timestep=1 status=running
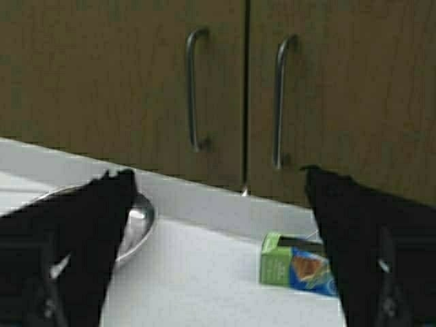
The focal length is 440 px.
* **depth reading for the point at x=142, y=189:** 30.8 inches
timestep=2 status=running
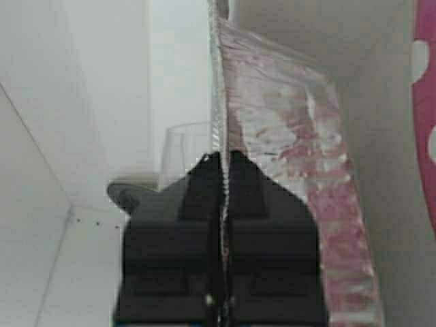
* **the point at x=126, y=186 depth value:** 21.9 inches
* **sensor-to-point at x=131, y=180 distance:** 22.3 inches
